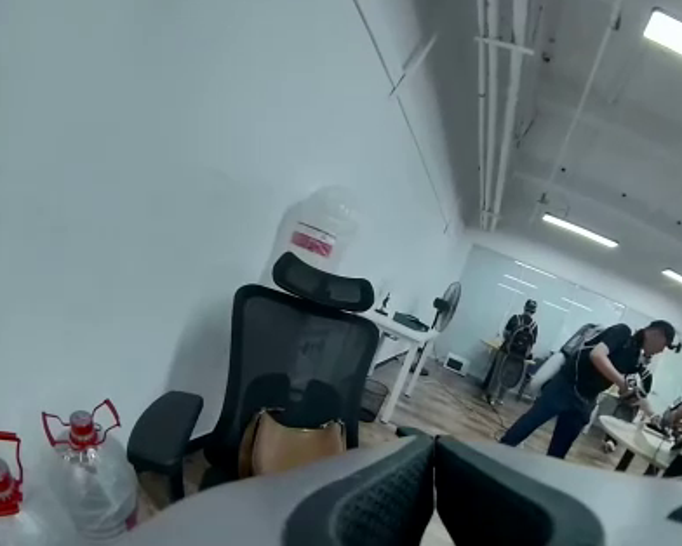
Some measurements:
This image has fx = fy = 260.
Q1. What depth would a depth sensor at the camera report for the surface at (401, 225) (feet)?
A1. 7.6 ft

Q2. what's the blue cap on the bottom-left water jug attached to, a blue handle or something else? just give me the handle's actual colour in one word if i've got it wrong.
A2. red

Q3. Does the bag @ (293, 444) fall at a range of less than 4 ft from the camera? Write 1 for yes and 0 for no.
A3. 1

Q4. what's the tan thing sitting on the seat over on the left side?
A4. a tan handbag

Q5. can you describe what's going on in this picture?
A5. it's a tilted view of an office-like room with white walls, exposed pipes and strip lights on the ceiling. a black mesh office chair is up close with big clear plastic jugs around it, and dark gripper jaws show at the bottom edge. further back on the right, a person in a dark shirt and cap leans over a white table, near a fan and a glass wall.

